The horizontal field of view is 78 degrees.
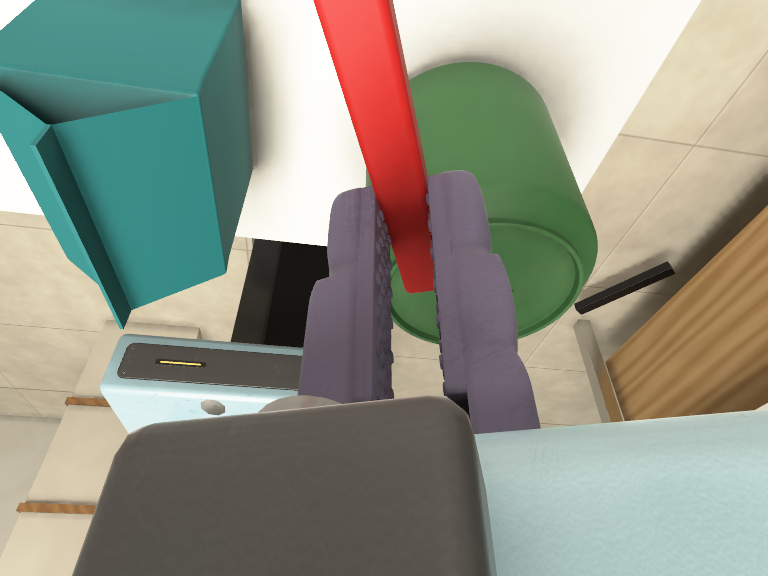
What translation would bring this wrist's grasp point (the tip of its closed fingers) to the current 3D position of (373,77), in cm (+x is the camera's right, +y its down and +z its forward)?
(-0.2, -1.8, -3.2)

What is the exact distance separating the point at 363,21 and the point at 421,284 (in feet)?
0.228

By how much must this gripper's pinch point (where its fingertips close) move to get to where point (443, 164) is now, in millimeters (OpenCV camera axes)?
(30, -44, 128)

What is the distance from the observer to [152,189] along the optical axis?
23.9 centimetres

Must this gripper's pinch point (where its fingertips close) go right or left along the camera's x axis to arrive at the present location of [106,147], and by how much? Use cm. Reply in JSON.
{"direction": "left", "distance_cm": 12.3}

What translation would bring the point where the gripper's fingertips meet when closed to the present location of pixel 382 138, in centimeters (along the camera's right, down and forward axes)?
(-0.1, -1.0, -2.2)

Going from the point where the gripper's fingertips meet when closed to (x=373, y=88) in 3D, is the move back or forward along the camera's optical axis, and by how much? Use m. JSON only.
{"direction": "back", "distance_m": 0.030}

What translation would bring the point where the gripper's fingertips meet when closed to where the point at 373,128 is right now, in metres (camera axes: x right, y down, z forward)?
(-0.003, -0.012, -0.024)

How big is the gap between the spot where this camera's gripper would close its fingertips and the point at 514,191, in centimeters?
13.1

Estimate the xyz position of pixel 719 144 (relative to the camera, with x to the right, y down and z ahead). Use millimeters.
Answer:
(891, -381, 1263)

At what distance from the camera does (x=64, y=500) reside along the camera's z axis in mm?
1485

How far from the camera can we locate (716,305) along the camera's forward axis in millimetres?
1314

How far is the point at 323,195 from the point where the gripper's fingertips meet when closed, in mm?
300

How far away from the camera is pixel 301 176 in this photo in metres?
0.391

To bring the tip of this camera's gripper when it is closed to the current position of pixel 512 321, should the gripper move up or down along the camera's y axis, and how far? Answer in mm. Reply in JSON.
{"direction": "down", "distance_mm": 25}

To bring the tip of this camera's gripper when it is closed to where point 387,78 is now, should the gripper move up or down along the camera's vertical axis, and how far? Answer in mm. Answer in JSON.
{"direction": "up", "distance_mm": 18}

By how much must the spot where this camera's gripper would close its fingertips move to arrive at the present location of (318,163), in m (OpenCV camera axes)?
(-0.053, -0.080, 0.264)

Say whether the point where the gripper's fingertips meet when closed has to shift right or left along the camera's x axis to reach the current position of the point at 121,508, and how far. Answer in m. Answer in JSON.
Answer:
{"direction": "left", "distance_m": 0.021}
